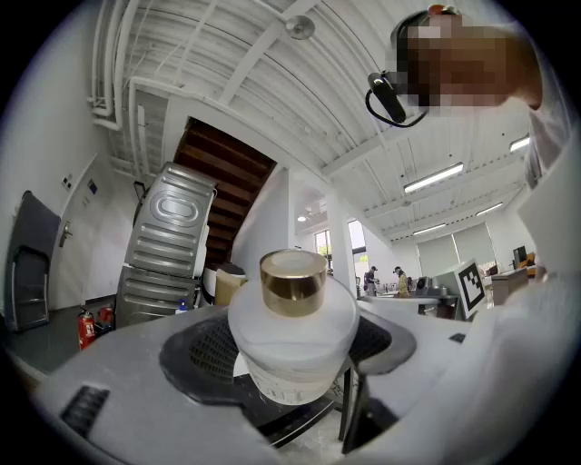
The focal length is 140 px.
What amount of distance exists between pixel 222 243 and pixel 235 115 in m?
2.107

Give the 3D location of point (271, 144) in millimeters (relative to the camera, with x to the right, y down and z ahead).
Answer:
(-229, -1067, 1485)

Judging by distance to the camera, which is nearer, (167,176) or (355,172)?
(167,176)

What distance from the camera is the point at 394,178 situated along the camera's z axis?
2.181 m

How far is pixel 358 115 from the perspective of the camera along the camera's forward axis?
4.139ft

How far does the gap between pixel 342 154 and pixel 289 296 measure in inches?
90.82

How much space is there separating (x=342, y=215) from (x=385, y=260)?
15.389 ft

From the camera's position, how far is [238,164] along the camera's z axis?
177.6cm

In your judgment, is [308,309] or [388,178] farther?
[388,178]

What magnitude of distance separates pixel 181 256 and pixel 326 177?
2.149m

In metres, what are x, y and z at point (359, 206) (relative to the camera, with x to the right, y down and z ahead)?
(1.727, -0.656, 3.180)

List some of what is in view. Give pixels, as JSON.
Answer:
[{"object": "gold cap", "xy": [293, 276]}]

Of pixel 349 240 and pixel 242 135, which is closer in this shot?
pixel 242 135

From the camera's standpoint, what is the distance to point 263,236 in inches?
72.69

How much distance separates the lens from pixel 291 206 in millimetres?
1648

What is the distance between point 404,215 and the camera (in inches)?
135.26

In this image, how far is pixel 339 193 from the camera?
231.3 centimetres

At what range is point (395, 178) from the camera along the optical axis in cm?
218.1
